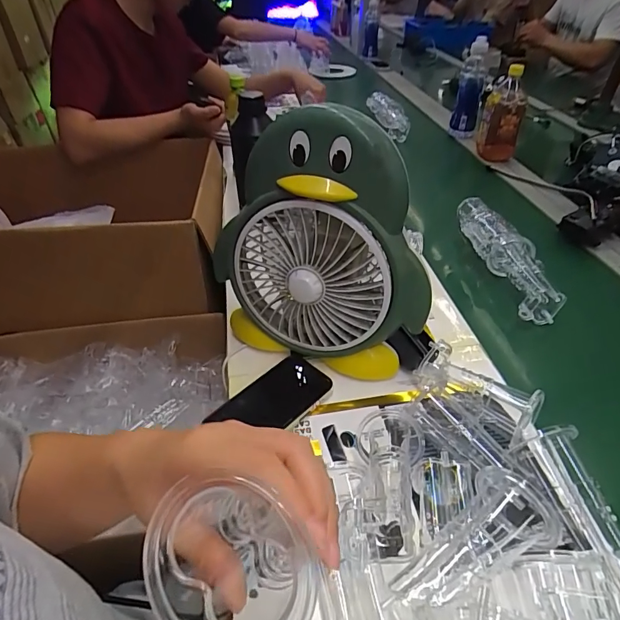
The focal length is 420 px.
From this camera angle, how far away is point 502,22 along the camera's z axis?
6.910 ft

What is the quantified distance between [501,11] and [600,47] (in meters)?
0.602

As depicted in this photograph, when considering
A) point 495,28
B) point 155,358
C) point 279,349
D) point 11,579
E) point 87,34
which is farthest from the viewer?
point 495,28

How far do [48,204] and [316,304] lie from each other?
2.984 ft

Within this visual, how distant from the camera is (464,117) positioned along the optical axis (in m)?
1.091

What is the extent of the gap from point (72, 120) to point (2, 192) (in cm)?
26.6

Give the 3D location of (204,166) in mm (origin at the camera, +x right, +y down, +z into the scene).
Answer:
(-261, -353, 1038)

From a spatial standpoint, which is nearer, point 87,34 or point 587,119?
point 87,34

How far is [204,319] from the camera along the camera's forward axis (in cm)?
82.0

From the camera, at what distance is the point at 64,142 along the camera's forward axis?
985 millimetres

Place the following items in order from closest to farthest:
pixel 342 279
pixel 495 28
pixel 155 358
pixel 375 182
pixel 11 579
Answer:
1. pixel 11 579
2. pixel 375 182
3. pixel 342 279
4. pixel 155 358
5. pixel 495 28

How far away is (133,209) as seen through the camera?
1057 millimetres

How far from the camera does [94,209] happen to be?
1.049m

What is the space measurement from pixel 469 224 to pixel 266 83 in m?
1.051

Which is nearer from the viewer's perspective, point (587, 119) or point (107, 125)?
point (107, 125)

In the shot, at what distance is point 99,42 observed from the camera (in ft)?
3.148

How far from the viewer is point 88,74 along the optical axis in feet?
3.202

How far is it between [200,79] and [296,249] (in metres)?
1.089

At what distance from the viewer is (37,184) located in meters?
1.034

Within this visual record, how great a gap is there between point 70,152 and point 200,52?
593mm

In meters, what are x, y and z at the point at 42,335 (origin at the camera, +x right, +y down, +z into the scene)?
(-0.512, 0.050, 0.807)

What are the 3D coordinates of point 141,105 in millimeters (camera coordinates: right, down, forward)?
(-436, -528, 1091)

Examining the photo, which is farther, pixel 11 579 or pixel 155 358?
pixel 155 358
